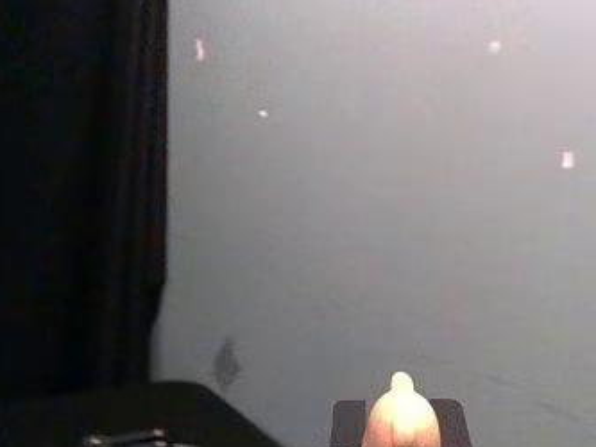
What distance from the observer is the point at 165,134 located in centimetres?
106.5

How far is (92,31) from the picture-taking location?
1.03m

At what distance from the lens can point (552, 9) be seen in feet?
1.64

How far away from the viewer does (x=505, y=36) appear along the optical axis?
53.6 cm

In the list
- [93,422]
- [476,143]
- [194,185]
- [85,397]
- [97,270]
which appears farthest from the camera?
[97,270]

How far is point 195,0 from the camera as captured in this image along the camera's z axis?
3.262 feet

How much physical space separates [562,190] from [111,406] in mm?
625

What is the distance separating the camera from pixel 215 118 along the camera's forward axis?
0.95 meters

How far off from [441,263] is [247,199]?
33.9 centimetres

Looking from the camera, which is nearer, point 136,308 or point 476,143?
point 476,143

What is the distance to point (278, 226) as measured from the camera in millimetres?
821

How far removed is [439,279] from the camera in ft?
1.98

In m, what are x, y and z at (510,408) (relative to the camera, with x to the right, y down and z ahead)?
(0.166, 0.144, 0.540)

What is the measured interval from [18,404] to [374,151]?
0.53 m

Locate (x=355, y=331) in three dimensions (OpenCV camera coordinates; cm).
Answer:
(5.8, 10.7, 70.4)

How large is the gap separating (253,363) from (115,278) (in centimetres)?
29.3

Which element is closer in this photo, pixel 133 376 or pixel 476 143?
pixel 476 143

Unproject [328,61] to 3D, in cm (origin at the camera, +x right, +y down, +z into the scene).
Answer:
(3.3, -17.0, 73.5)

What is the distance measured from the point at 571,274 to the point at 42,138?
783 millimetres

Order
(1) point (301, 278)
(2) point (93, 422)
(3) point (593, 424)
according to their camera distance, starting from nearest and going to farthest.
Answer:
(3) point (593, 424), (1) point (301, 278), (2) point (93, 422)

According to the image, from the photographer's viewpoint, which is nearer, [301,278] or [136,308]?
[301,278]

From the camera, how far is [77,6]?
1015mm

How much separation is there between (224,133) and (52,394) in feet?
1.60
